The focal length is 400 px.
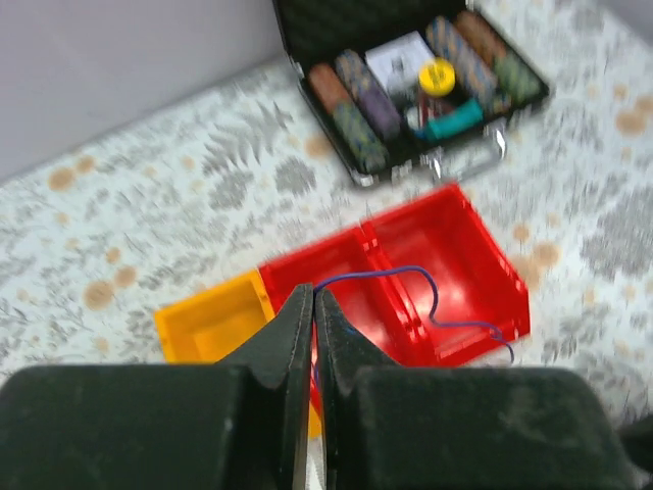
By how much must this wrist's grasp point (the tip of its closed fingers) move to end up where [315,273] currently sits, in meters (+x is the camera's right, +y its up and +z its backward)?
(-0.002, -0.011, -0.325)

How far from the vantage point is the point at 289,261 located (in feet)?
1.407

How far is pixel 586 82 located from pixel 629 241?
24.9 centimetres

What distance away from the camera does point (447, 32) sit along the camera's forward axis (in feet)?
1.876

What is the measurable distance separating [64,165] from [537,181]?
67.9 centimetres

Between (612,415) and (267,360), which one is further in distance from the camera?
(612,415)

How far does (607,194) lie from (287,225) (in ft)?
1.365

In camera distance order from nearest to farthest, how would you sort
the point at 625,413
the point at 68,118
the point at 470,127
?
the point at 625,413 → the point at 470,127 → the point at 68,118

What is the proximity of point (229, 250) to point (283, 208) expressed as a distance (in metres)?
0.091

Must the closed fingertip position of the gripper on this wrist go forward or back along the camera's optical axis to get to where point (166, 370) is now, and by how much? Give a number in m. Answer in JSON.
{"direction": "back", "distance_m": 0.116}

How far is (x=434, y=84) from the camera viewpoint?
1.828ft

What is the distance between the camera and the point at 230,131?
596mm

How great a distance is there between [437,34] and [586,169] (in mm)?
281

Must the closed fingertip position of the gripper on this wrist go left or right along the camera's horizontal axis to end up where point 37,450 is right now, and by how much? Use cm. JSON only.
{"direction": "left", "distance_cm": 2.0}

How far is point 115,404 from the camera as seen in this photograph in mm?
31

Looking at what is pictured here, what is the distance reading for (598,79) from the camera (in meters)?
0.574

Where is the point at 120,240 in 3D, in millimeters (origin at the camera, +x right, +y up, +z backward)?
(-271, 11, -545)

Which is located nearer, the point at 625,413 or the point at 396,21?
the point at 625,413

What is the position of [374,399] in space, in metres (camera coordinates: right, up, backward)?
(0.005, -0.012, -0.032)

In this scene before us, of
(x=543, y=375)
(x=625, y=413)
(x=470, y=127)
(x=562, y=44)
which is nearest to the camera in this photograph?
(x=543, y=375)

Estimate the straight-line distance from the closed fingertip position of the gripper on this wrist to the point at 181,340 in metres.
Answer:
0.332

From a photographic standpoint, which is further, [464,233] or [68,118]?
[68,118]

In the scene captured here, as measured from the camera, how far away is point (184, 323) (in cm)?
44.3

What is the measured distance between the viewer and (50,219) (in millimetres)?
568

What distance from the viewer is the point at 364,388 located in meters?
0.034

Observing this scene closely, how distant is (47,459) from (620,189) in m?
0.638

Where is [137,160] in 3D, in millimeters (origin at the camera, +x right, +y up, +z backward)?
(-269, 131, -592)
